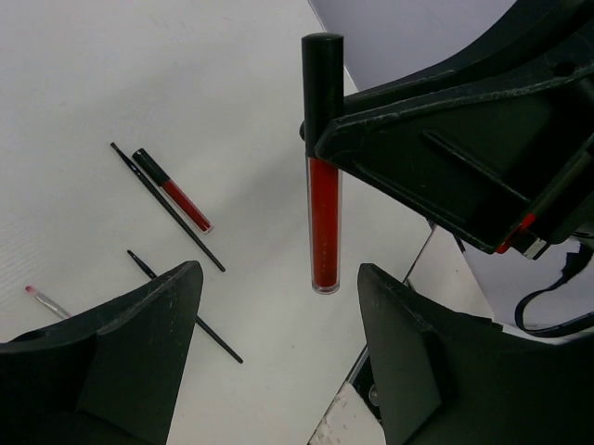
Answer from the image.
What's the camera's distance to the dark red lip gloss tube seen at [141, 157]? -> 333mm
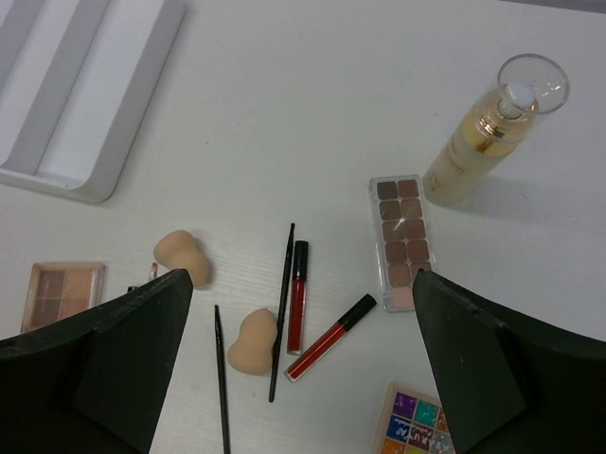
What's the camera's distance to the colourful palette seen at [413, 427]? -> 309mm
